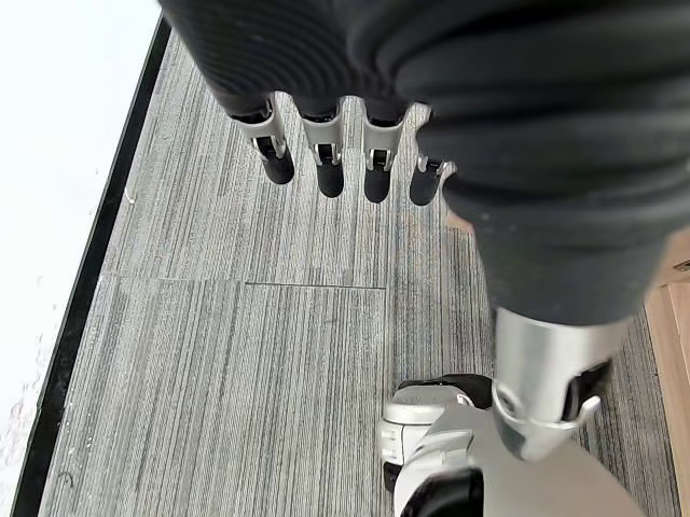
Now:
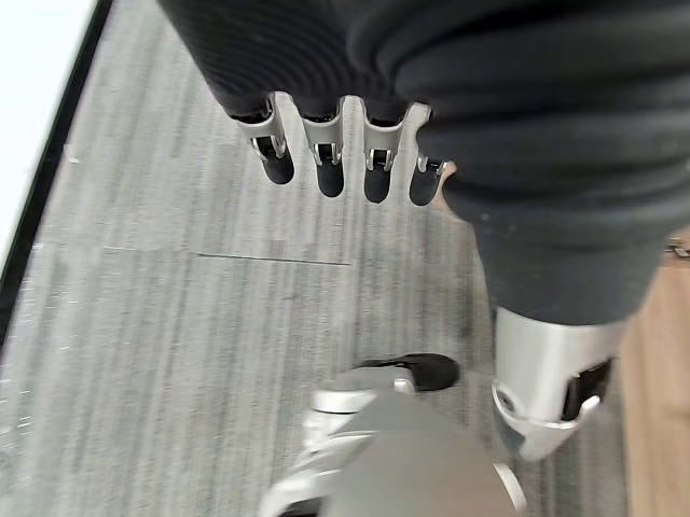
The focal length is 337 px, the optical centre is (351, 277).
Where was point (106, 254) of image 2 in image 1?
[161, 285]
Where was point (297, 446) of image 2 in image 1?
[345, 465]
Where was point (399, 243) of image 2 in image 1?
[430, 267]
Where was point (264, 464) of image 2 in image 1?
[312, 484]
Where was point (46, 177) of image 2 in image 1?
[108, 217]
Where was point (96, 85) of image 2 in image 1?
[150, 134]
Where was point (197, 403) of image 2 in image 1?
[248, 423]
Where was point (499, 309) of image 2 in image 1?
on the gripper
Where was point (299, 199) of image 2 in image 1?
[333, 230]
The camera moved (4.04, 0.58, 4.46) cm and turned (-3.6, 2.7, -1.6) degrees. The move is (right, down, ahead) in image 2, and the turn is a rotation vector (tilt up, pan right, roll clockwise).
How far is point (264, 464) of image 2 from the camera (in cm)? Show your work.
Same point in image 1: (312, 484)
Lens distortion: small
Corrected for the turn = (312, 484) rotated by (3.6, -2.7, 1.6) degrees = (292, 456)
Shift in x = 292 − 264 = 28 px
Pixels from centre = 292 − 351 = -59 px
Depth = (focal length × move right − pixels from centre × move ahead) / shift = (337 × 4.04 − (-59) × 4.46) / 28 = (1361.48 − (-263.14)) / 28 = 1624.62 / 28 = 58.0 cm
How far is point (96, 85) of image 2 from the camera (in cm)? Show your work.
Same point in image 1: (150, 134)
Lens distortion: small
Corrected for the turn = (150, 134) rotated by (3.6, -2.7, 1.6) degrees = (126, 97)
Shift in x = 126 − 96 = 30 px
Pixels from centre = 126 − 351 = -225 px
Depth = (focal length × move right − pixels from centre × move ahead) / shift = (337 × 4.04 − (-225) × 4.46) / 30 = (1361.48 − (-1003.5)) / 30 = 2364.98 / 30 = 78.8 cm
